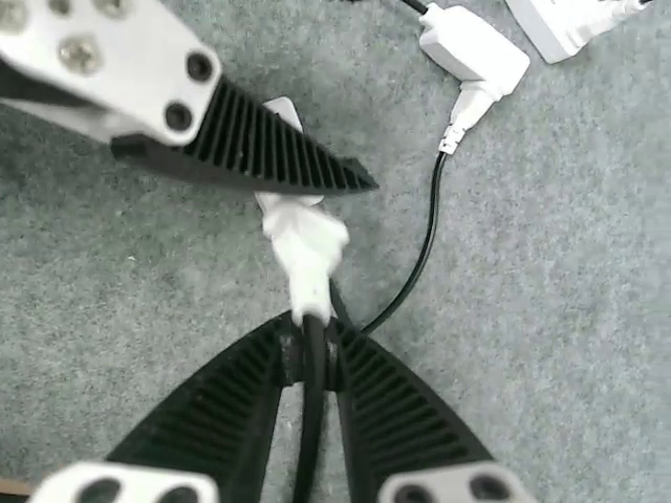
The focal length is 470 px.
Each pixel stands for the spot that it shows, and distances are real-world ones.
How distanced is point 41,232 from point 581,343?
0.305 metres

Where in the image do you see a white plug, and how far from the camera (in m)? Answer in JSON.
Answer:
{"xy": [301, 247], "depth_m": 0.124}

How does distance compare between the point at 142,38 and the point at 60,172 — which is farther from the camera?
the point at 60,172

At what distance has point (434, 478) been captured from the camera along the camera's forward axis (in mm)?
74

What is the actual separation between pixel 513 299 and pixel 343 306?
107 mm

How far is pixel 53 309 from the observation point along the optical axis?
0.673 feet

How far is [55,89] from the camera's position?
72mm

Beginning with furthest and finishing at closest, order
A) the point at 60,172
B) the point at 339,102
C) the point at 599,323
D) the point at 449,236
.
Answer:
1. the point at 599,323
2. the point at 449,236
3. the point at 339,102
4. the point at 60,172

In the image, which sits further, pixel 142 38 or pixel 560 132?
pixel 560 132

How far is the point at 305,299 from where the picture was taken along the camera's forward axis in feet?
0.392

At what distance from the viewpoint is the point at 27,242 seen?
199 millimetres

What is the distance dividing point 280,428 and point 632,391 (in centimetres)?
24.2

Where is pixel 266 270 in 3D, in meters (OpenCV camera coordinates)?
(-0.039, 0.009, 0.233)

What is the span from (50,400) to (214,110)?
177mm

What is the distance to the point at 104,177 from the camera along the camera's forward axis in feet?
0.675

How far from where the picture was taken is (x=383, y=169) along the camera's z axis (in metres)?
0.246

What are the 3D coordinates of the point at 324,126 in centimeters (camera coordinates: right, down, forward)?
(-1.0, -6.2, 23.5)

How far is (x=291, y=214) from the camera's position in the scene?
0.417 feet
